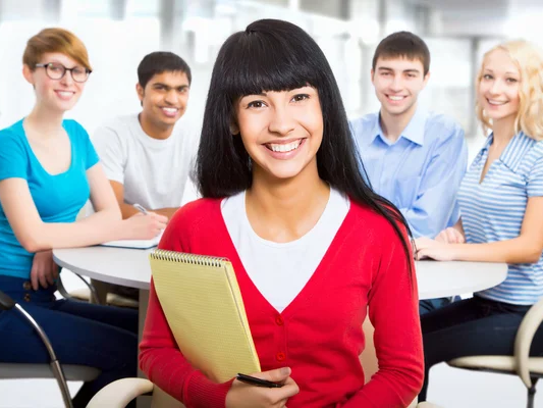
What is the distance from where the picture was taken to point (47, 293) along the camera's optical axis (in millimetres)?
2543

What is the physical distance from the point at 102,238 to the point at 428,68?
1536 mm

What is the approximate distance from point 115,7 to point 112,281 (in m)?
6.10

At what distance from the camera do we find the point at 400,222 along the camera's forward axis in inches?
60.9

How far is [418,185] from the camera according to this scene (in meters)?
3.14

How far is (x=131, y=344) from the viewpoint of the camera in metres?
2.37

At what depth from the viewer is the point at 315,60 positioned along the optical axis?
1.48 m

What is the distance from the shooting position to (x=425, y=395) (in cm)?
268

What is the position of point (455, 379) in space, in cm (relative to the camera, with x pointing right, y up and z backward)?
(88, -84, -389)

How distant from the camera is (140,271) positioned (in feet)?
7.00

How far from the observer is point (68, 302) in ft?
8.64

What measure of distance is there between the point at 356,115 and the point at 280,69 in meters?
7.36

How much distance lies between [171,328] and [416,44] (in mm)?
2045

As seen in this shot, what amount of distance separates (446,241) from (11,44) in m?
6.08

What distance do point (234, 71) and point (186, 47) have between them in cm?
671

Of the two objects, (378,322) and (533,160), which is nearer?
(378,322)

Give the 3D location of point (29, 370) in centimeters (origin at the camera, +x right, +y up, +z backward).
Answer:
(-68, -47, -230)

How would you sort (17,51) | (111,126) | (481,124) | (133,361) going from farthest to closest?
(17,51)
(111,126)
(481,124)
(133,361)

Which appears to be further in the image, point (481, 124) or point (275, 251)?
point (481, 124)

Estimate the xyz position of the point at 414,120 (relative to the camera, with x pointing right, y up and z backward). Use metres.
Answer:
(0.56, 0.32, -3.17)

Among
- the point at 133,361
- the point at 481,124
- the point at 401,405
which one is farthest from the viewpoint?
the point at 481,124

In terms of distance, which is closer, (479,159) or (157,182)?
(479,159)

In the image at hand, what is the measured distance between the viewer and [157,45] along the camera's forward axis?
7.90 m
